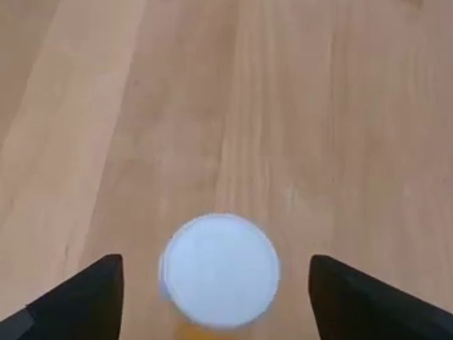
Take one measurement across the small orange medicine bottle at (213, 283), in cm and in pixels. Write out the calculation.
Physical size ≈ 2.5 cm
Endpoints: (169, 298), (279, 262)
Apparent size = sqrt((279 - 169)^2 + (298 - 262)^2) = 116 px
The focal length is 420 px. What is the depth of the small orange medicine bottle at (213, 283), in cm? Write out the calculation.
Depth = focal length * physical size / apparent size = 420 * 2.5 / 116 = 9.1 cm
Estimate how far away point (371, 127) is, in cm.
18.0
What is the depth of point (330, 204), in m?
0.165
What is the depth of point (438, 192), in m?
0.166
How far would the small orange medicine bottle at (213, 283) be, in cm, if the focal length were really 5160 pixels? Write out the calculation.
Depth = focal length * physical size / apparent size = 5160 * 2.5 / 116 = 111.2 cm
